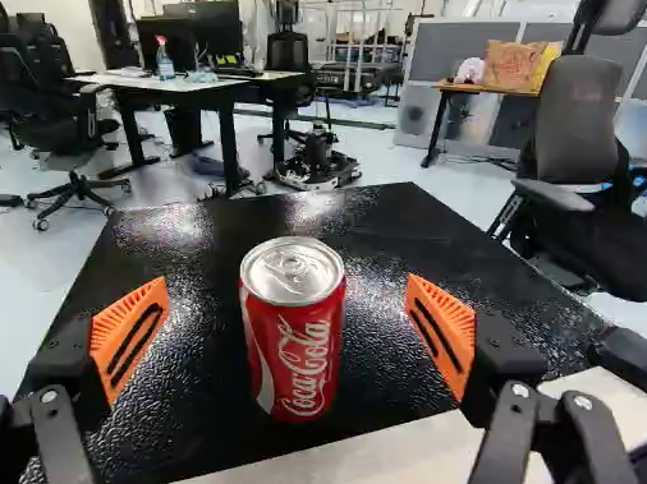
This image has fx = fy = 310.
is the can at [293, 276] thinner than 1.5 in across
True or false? false
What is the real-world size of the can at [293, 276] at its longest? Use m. about 0.111 m
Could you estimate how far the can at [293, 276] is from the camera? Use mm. about 155 mm
